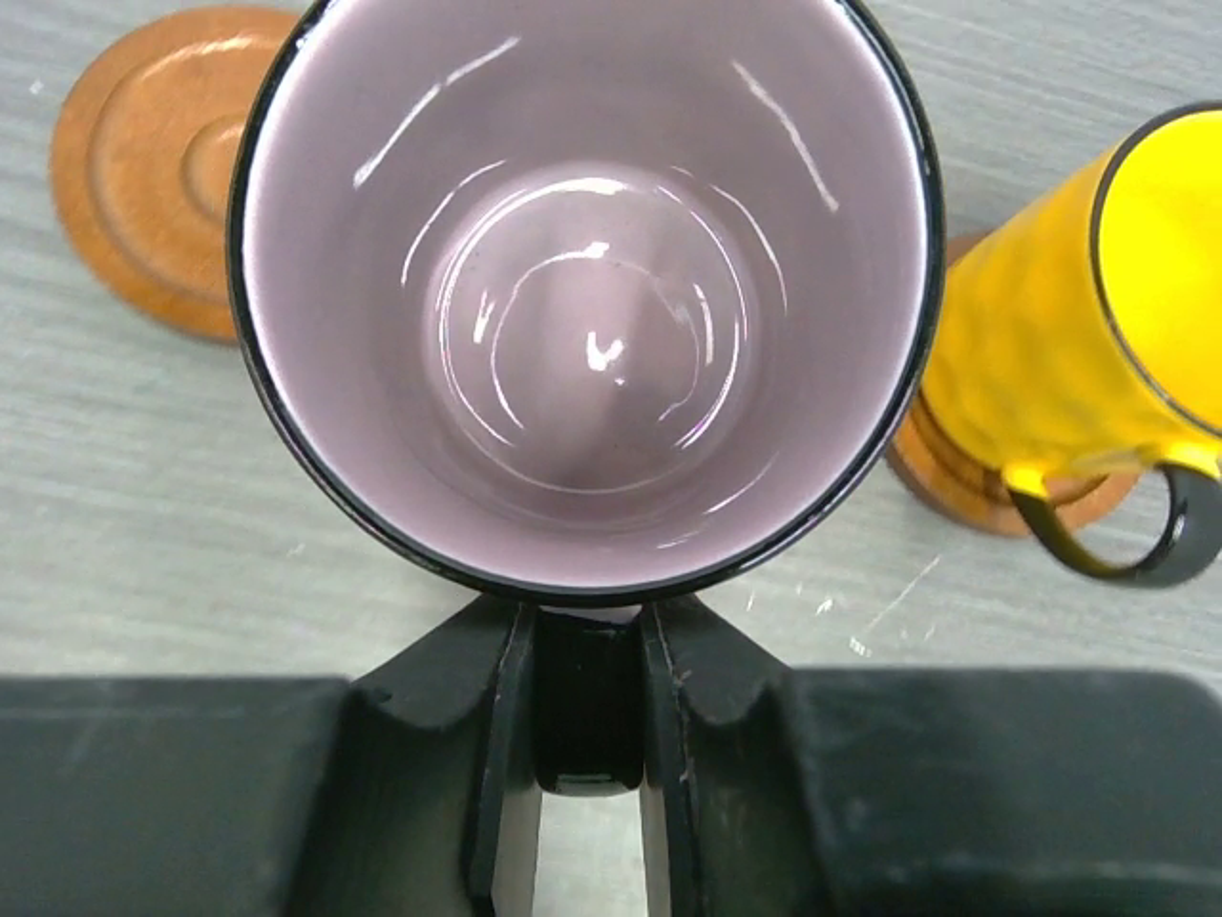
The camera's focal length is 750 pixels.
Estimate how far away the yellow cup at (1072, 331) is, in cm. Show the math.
Physical span ~ 10.3 cm
Edges: (1072, 178), (1072, 568)
Apparent span = 568 - 178 = 390 px
Distance from the camera = focal length * physical span / apparent span = 750 * 10.3 / 390 = 19.8 cm
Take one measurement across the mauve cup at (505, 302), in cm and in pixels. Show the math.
Physical span ~ 8.6 cm
Edges: (233, 302), (936, 302)
Apparent span = 936 - 233 = 703 px
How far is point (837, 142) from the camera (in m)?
0.103
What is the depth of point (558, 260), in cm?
13.2
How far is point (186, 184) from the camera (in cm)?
22.8
